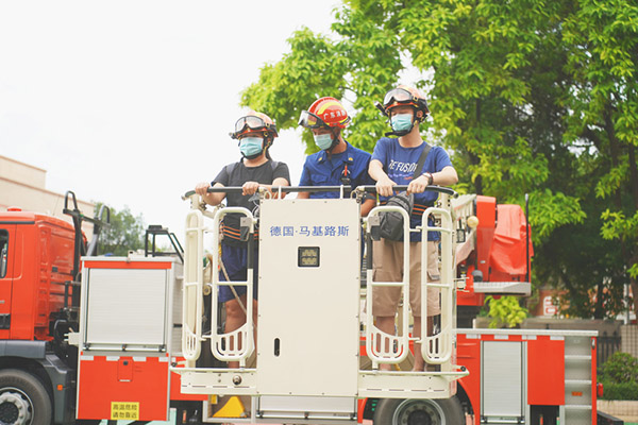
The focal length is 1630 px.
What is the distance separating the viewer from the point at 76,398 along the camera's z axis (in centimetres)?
2111

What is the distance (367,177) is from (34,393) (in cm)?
816

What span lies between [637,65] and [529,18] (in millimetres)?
2697

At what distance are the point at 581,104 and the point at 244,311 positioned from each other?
24.7 m

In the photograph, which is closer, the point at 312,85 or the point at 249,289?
the point at 249,289

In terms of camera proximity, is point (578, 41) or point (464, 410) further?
point (578, 41)

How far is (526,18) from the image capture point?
35.6 m

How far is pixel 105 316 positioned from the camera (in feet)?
68.8

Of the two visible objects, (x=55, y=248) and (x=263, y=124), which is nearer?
(x=263, y=124)

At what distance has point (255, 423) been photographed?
12.3 meters

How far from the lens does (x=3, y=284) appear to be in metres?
21.0

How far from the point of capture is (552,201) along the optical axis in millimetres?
34344

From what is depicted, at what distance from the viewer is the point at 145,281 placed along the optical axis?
69.5ft

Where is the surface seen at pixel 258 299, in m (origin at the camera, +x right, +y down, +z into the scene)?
(-0.43, 0.62, 11.74)

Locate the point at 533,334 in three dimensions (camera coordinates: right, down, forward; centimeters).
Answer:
(261, 148, 1981)

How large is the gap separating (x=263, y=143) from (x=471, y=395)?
20.8 ft

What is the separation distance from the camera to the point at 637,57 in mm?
35031

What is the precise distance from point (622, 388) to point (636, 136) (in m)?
5.12

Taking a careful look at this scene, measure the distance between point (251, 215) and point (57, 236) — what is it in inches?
415

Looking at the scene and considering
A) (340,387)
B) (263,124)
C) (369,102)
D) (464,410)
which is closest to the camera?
(340,387)

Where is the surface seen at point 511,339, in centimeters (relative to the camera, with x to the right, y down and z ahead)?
(235, 154, 1980)

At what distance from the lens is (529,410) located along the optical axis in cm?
1948

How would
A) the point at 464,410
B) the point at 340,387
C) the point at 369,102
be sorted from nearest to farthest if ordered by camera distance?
1. the point at 340,387
2. the point at 464,410
3. the point at 369,102
